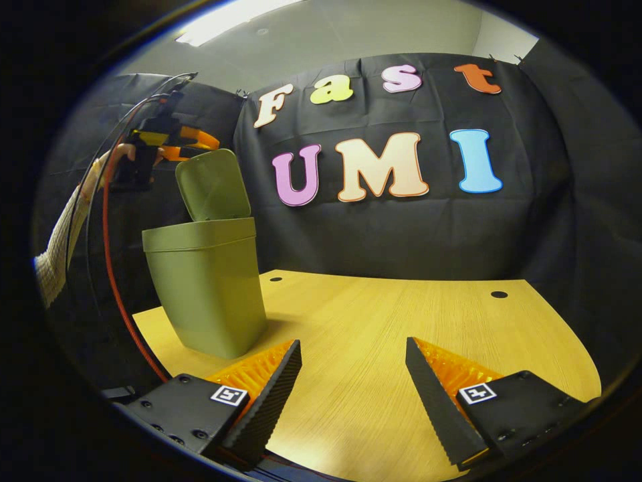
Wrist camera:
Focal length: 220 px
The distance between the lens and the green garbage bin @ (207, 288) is 32.4cm.
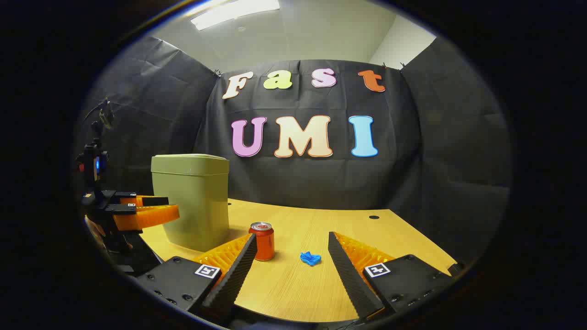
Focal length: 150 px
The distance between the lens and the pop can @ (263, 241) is 31.7cm.
